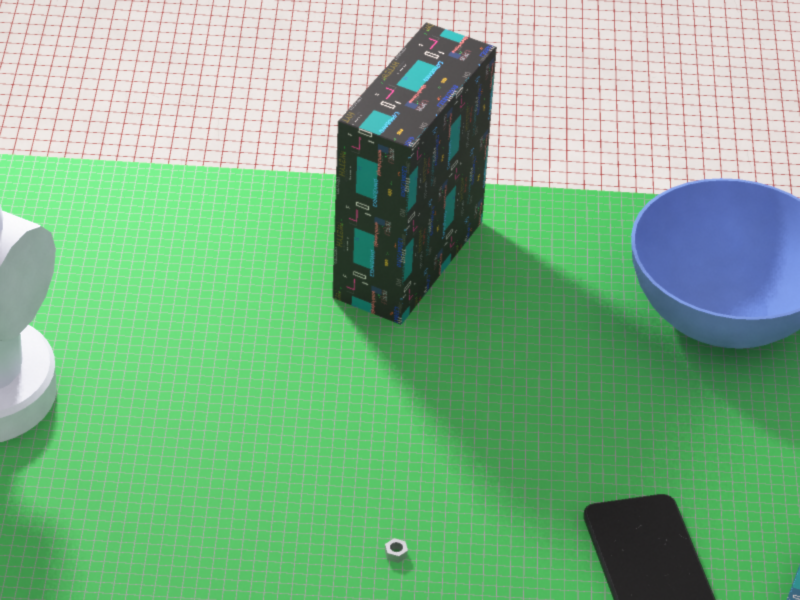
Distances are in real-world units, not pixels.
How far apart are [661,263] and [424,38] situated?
0.942ft

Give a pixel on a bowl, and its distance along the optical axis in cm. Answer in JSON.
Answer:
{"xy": [722, 260], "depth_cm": 221.9}

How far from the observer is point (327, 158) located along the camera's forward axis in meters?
3.449

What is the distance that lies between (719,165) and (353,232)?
1.443m

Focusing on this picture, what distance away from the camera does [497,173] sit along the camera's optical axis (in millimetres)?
3440

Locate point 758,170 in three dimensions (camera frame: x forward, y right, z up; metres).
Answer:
(3.467, 0.491, 0.177)

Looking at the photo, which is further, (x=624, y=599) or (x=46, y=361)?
(x=46, y=361)

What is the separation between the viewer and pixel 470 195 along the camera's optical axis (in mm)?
2203

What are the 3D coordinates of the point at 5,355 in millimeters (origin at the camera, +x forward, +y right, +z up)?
(2015, -314, -44)

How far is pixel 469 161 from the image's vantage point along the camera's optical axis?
2.168 metres

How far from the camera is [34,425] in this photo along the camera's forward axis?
2048 millimetres

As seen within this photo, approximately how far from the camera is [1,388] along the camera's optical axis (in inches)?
80.11

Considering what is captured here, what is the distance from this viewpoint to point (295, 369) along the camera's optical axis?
2114mm

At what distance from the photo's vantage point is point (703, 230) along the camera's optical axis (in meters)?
2.217

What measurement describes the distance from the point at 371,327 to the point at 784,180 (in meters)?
1.422

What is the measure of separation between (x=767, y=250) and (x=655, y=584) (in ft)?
1.290

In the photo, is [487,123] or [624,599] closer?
[624,599]

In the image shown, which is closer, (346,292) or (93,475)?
(93,475)

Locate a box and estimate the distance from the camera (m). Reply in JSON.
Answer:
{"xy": [412, 171], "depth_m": 2.047}
